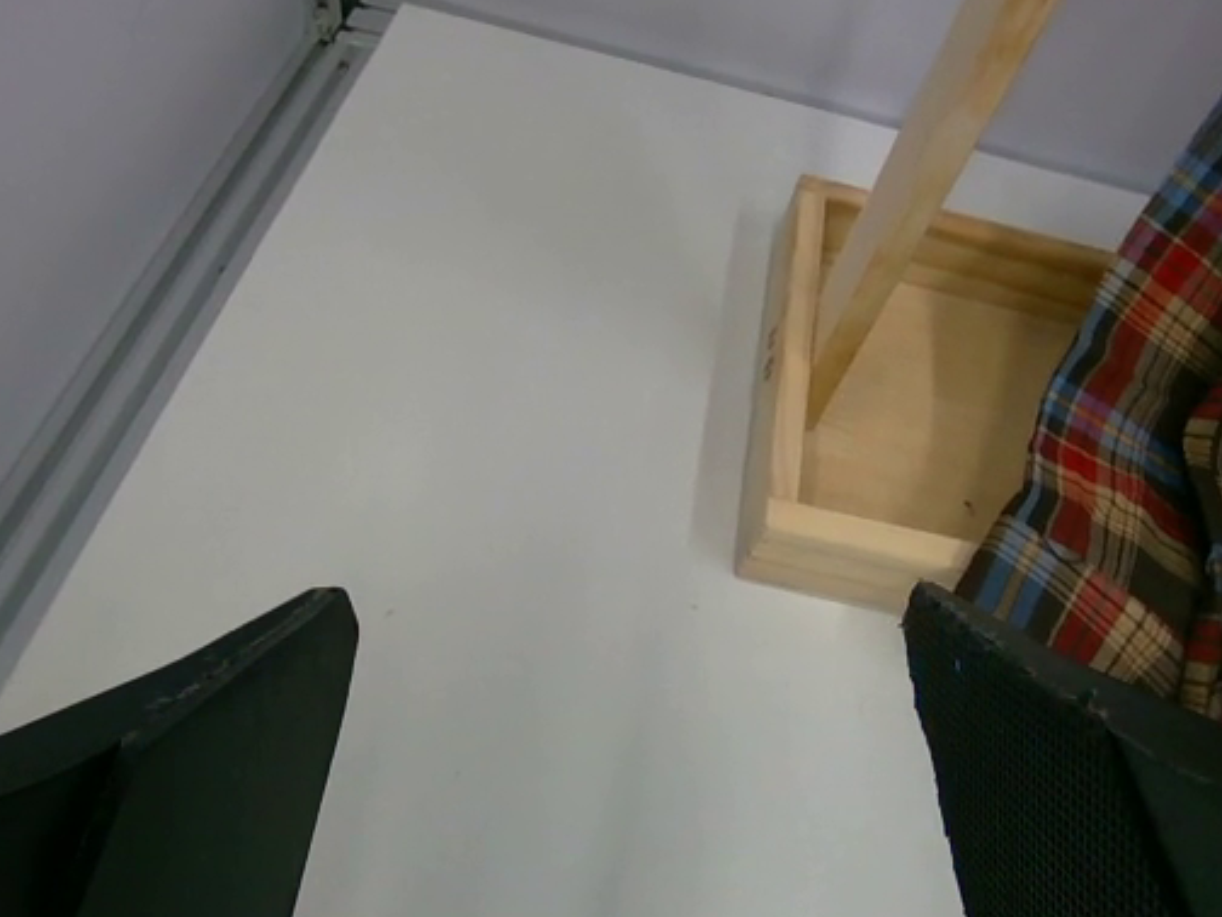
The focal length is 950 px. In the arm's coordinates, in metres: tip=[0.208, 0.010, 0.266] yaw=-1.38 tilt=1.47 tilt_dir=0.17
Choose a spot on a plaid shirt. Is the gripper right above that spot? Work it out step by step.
Plaid shirt: pixel (1186, 539)
Going straight down, the gripper lands at: (519, 908)
Offset right in the image: about 0.288 m
Offset up in the image: about 0.153 m
Image right, in the arm's axes = (cos(yaw), sin(yaw)) = (cos(-1.38), sin(-1.38)) = (0.190, -0.982)
Image up, in the arm's axes = (-sin(yaw), cos(yaw)) = (0.982, 0.190)
Move = offset right * image right + offset up * image up = 0.288 * (0.190, -0.982) + 0.153 * (0.982, 0.190) = (0.205, -0.254) m
New position = tip + move = (0.208, 0.010) + (0.205, -0.254) = (0.413, -0.244) m
Length of the move = sqrt(0.205^2 + (-0.254)^2) = 0.326 m
Lined up (within 0.02 m)? 0.326 >= 0.02, so no
